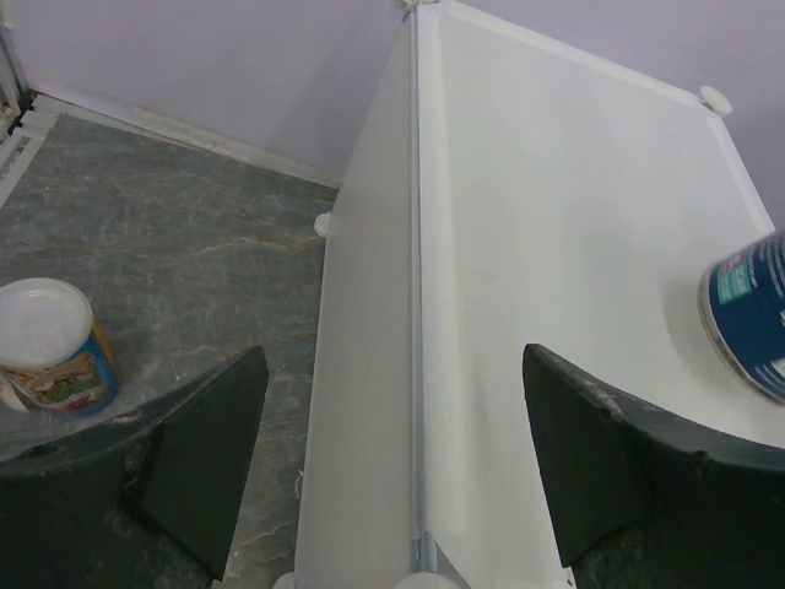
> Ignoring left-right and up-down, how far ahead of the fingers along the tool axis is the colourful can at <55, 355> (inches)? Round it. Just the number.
4
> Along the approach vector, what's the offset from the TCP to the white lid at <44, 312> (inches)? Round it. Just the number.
5
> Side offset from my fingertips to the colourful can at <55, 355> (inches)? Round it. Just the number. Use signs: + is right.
-9
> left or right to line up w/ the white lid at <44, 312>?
left
